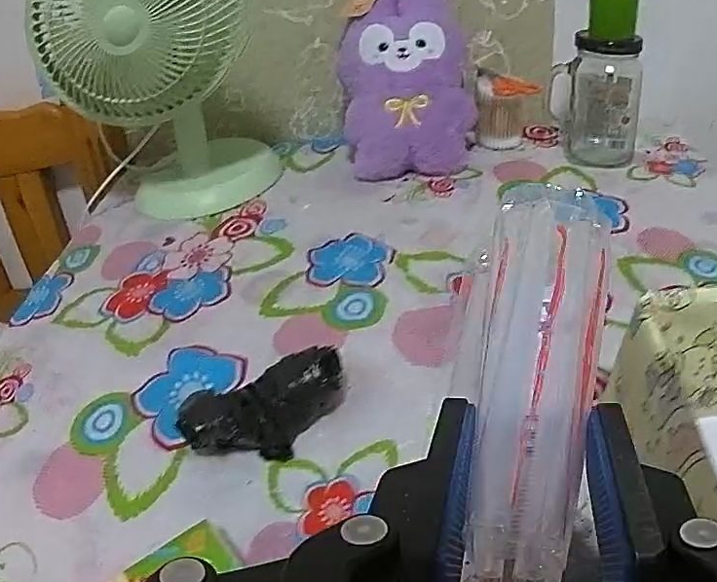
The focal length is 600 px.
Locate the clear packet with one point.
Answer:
(534,391)

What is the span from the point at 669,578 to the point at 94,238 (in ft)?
2.057

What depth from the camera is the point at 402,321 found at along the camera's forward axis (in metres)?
0.424

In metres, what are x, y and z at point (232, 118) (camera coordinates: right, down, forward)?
(-0.168, -0.213, 0.733)

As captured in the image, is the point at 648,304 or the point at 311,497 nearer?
the point at 648,304

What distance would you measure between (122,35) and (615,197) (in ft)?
1.569

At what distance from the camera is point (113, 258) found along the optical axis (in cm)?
55.3

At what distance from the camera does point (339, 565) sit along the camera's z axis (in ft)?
0.241

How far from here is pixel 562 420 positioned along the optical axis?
0.371 feet

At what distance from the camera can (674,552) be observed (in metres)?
0.066

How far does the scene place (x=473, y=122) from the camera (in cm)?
61.4

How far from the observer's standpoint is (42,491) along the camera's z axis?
332 mm

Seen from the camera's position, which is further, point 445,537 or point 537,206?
point 537,206

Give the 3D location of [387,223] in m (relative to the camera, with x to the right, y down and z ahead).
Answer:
(0.025, -0.061, 0.540)

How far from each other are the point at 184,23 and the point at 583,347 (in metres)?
0.462

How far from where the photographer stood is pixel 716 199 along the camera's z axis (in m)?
0.510

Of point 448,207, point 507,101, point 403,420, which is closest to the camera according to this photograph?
point 403,420

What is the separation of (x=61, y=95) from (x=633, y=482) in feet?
1.907
